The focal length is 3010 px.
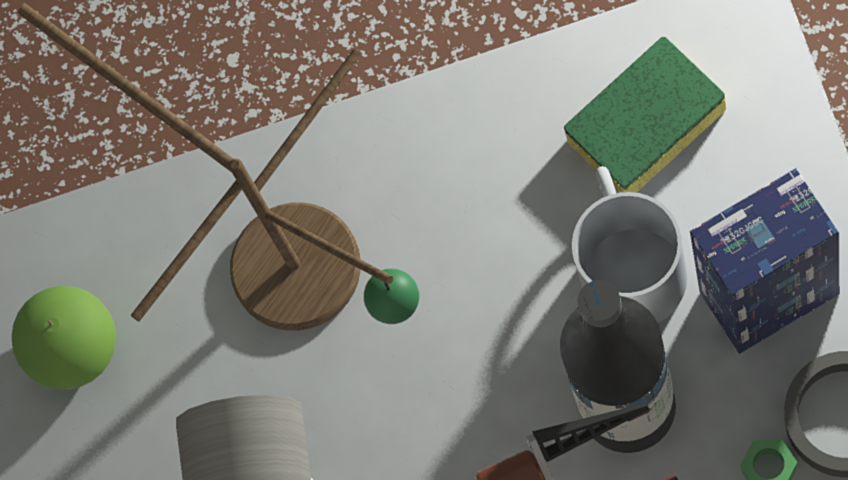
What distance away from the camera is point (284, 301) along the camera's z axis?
2.452 meters

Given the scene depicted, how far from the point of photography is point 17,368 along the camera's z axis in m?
2.480

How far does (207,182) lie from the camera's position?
2508 millimetres

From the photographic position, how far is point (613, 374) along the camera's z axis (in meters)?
2.197

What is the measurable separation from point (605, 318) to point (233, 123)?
1441mm

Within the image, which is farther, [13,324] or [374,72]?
[374,72]

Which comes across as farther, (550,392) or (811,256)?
(550,392)

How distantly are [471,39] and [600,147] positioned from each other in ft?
3.515

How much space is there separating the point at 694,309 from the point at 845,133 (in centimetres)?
102.6

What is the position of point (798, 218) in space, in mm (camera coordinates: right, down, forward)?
(281, -16, 2258)

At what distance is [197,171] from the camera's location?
2512 millimetres

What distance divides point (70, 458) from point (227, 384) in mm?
141

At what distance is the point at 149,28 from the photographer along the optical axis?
139.72 inches

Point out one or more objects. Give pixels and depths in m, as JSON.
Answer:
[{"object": "sponge", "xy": [646, 116], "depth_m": 2.437}, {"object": "mug", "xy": [632, 248], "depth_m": 2.437}]

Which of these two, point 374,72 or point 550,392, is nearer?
point 550,392

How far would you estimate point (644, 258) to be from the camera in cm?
243.3

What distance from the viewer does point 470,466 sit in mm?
2404

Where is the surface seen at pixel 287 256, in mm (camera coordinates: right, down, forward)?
(-110, 13, 2425)
